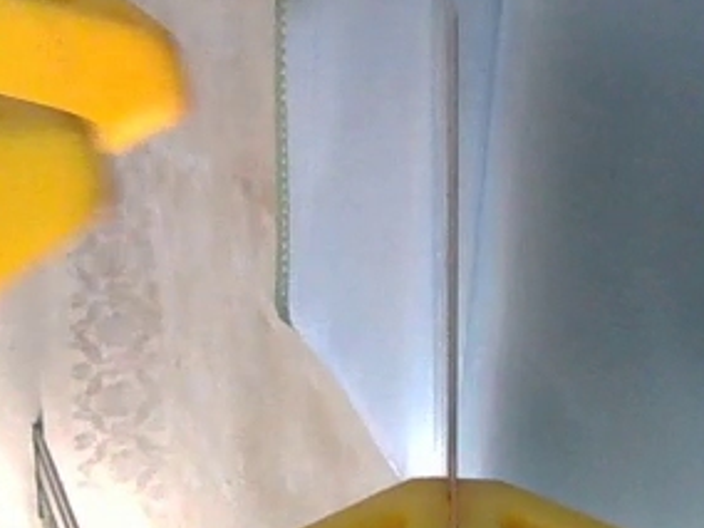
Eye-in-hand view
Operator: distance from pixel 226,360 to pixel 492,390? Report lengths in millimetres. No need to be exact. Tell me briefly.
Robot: The Euclidean distance from pixel 226,360 to pixel 492,390 measures 176 millimetres.
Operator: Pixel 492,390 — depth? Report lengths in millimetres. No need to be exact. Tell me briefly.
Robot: Pixel 492,390 lies at roughly 141 millimetres from the camera.
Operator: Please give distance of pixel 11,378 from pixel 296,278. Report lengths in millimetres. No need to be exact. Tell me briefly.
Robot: Pixel 11,378 and pixel 296,278 are 633 millimetres apart.
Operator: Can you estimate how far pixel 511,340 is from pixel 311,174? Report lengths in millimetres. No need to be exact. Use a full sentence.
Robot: The direct distance between pixel 311,174 and pixel 511,340 works out to 72 millimetres.
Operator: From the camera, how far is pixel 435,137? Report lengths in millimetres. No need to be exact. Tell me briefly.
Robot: Measured from the camera, pixel 435,137 is 146 millimetres away.
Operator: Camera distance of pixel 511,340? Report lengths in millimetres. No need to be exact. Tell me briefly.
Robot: The z-distance from the camera to pixel 511,340 is 134 millimetres.
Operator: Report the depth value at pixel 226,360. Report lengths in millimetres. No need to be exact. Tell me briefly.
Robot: Judging by eye, pixel 226,360 is 307 millimetres from the camera.
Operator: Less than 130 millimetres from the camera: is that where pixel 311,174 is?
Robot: no
